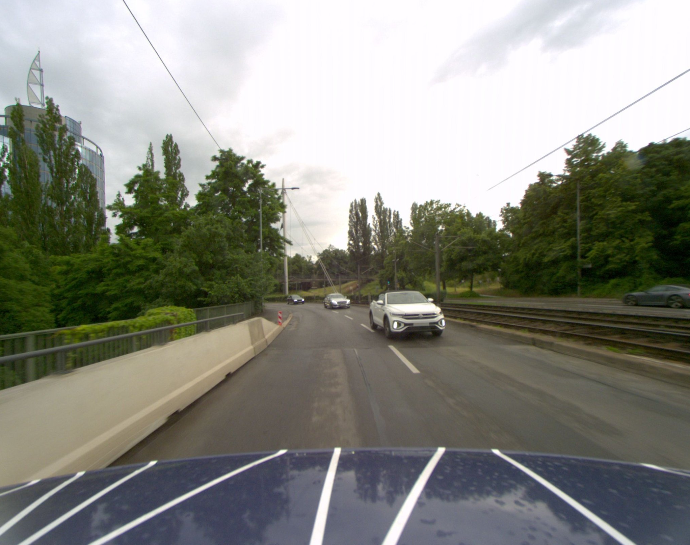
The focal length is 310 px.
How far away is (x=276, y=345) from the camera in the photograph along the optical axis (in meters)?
10.0

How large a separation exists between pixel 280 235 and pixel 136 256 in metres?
14.7

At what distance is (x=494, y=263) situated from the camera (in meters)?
41.3

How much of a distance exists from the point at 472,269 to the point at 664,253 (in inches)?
718

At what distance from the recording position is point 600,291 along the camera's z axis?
26.7 metres

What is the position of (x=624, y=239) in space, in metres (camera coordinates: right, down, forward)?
(22.20, -2.55, 25.30)

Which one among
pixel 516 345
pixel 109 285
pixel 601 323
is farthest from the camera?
pixel 109 285

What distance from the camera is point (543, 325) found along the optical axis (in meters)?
11.8

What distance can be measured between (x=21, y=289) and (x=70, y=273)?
11690 mm

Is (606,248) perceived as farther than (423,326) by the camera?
Yes

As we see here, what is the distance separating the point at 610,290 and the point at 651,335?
2132cm

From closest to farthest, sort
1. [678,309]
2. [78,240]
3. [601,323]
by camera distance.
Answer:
[601,323], [678,309], [78,240]

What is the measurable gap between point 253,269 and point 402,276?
56865mm

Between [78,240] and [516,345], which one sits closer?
[516,345]

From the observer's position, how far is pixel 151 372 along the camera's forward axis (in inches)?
144

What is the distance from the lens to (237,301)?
18.8m

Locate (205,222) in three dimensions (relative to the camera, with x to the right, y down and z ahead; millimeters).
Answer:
(-9162, -3177, 20087)

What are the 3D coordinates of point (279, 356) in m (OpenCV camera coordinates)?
(-1.81, 2.32, 8.20)

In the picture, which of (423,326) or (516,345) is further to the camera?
(423,326)

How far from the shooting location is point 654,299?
1793 cm

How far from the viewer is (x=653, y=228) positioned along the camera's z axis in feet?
87.1

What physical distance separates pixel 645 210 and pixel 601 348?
91.0 ft

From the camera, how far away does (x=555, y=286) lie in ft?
102
